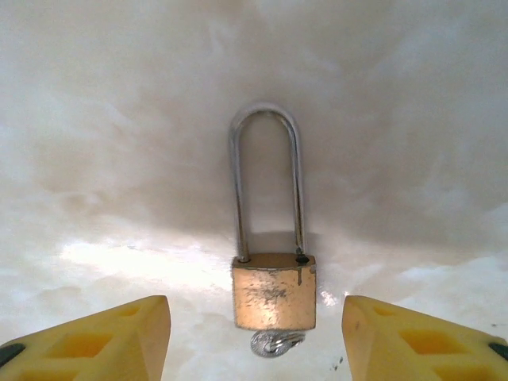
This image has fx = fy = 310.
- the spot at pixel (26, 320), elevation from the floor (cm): 0.0
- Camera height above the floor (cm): 10.8
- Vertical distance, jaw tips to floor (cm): 2.8
